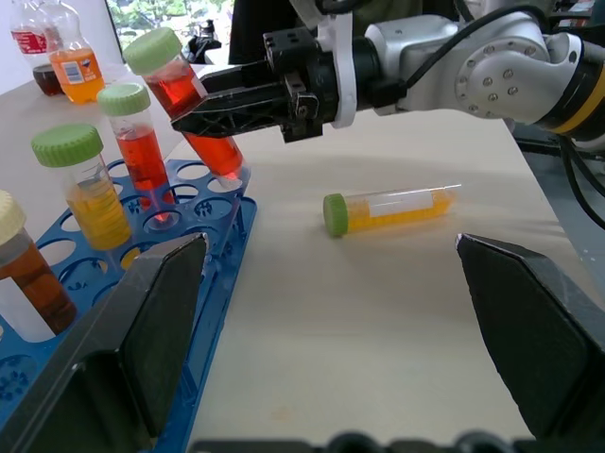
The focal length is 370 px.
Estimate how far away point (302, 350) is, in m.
0.236
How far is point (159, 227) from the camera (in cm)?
25.6
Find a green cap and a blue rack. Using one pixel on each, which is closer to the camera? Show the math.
Green cap: pixel (66, 145), depth ≈ 20.0 cm
Blue rack: pixel (89, 273), depth ≈ 22.7 cm
Depths: 20.0 < 22.7
Closer to the camera: green cap
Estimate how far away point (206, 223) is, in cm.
25.5
